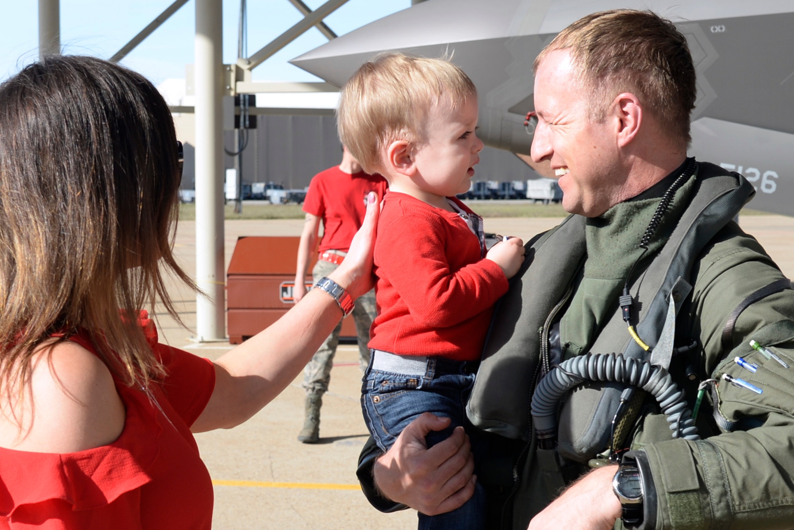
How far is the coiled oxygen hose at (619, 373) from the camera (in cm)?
142.0
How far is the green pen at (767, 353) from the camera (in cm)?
133.4
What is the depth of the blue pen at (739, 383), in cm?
134.3
